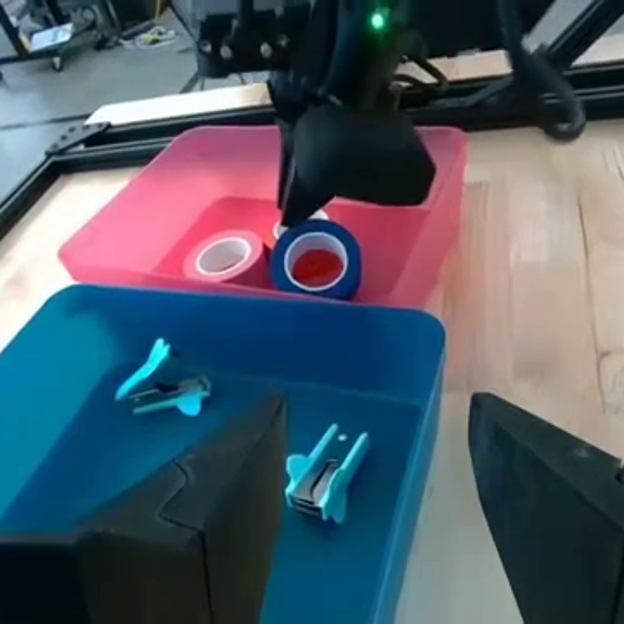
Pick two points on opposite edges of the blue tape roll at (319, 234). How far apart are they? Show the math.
Physical span ≈ 5.8 cm
Edge pixels: (275, 251), (361, 263)
Apparent span = sqrt((361 - 275)^2 + (263 - 251)^2) = 87 px
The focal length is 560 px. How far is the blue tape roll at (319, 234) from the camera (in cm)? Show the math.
Depth = focal length * physical span / apparent span = 560 * 5.8 / 87 = 37.3 cm
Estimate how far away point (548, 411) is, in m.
0.30
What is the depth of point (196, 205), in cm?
53.5
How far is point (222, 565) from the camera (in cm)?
6.6
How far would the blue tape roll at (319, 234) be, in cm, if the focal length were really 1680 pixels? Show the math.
Depth = focal length * physical span / apparent span = 1680 * 5.8 / 87 = 112.0 cm
